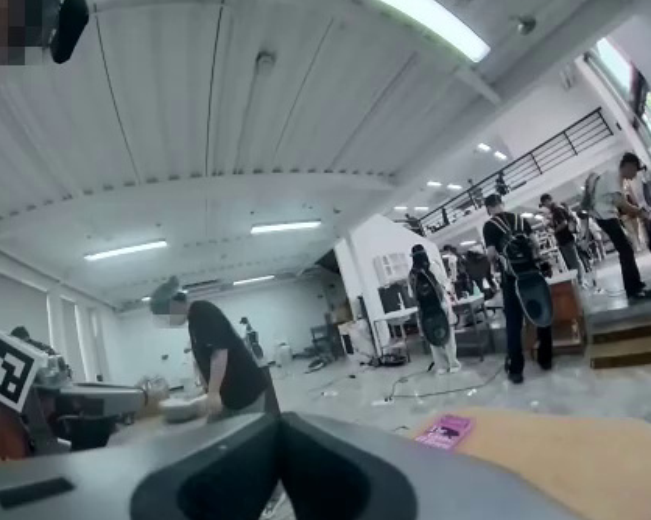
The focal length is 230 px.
**is point (407, 126) nearer to camera compared to point (320, 200)
(Y/N)**
Y

**Which one is closer to the lens, point (463, 371) or point (225, 105), in this image?**
point (225, 105)

**How far from the camera would you say point (235, 217) is?**
~3.46m

**Range to point (433, 375)?**
~2.66m

**Need depth of point (97, 223) from the camera.**
~2.13m

**Taking depth into account, what's the distance between point (320, 200) and point (407, 126)?**
~1.70m

**Can you estimate how far point (235, 217) is from point (433, 375)?**
~3.55m

